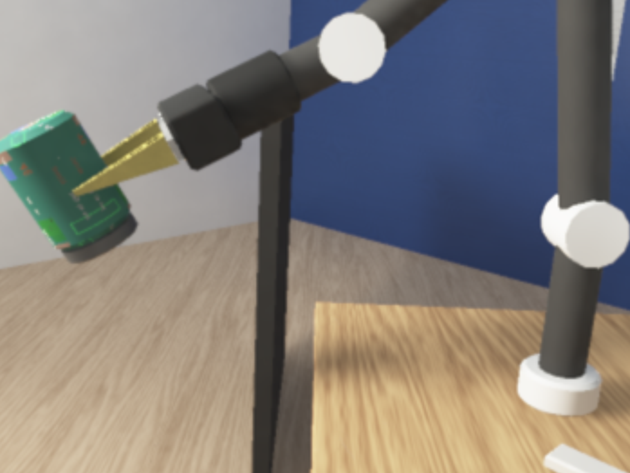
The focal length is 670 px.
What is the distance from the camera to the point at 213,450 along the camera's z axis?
65.34 inches

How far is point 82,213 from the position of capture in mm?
599

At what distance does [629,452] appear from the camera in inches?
23.07

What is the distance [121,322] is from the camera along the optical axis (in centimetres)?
241.2

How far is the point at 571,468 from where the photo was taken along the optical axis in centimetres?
54.1

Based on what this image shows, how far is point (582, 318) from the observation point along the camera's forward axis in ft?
2.071
